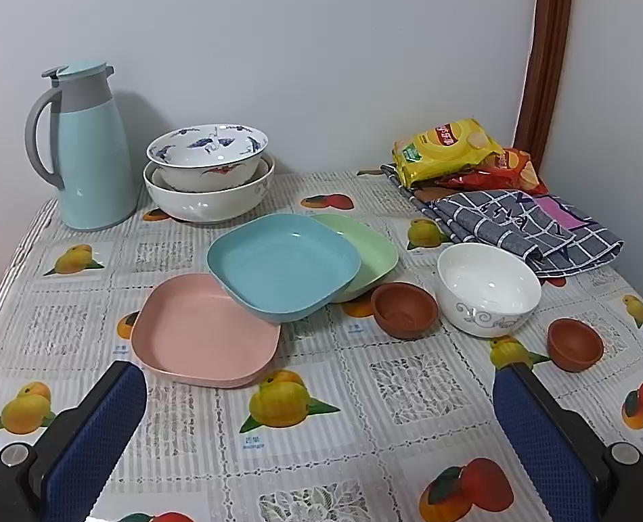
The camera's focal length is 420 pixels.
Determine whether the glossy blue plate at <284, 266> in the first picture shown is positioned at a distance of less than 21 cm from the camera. no
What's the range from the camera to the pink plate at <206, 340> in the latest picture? around 39.6 cm
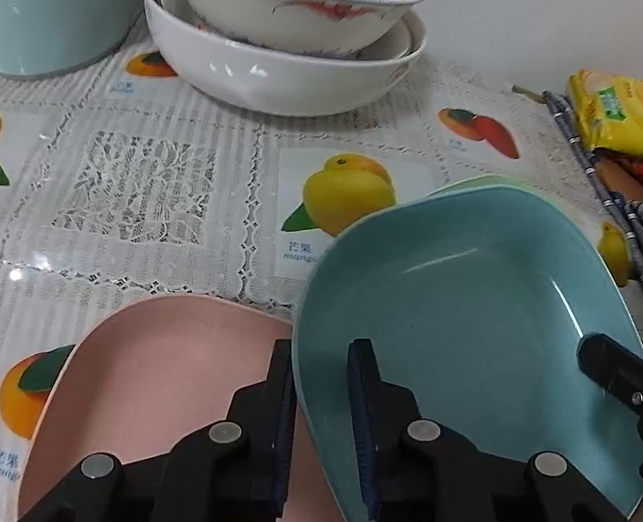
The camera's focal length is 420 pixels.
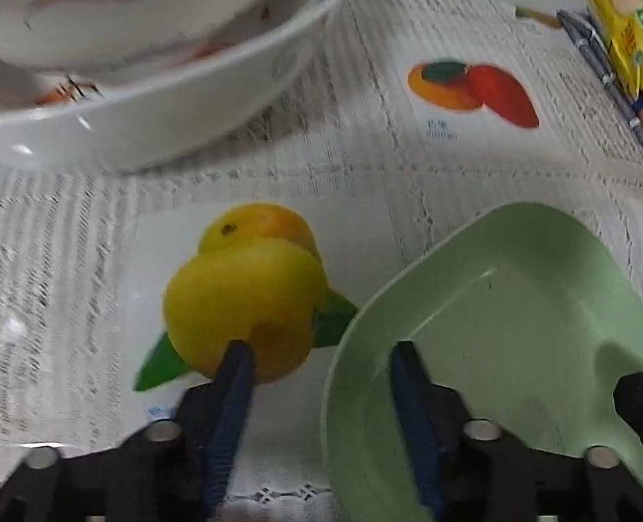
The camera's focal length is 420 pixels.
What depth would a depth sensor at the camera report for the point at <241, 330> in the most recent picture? around 13.2 cm
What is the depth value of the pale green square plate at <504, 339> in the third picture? around 15.0 cm
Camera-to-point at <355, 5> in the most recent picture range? around 22.5 cm
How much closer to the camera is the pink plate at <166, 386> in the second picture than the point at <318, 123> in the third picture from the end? 56.1 cm
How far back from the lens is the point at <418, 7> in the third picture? around 23.9 cm
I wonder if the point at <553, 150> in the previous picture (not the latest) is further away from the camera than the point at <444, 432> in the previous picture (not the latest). yes
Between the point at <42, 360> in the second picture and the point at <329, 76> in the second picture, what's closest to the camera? the point at <42, 360> in the second picture
